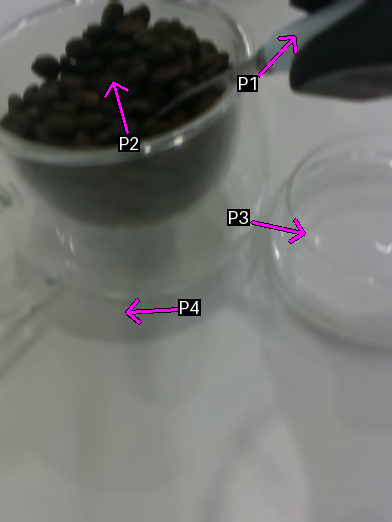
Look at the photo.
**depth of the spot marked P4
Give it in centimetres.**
21.3

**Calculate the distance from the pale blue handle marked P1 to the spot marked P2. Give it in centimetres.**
7.4

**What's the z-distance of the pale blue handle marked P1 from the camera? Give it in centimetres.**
12.1

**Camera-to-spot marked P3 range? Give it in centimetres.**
22.6

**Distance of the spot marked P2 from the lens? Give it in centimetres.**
17.6

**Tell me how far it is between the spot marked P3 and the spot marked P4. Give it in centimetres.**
7.8

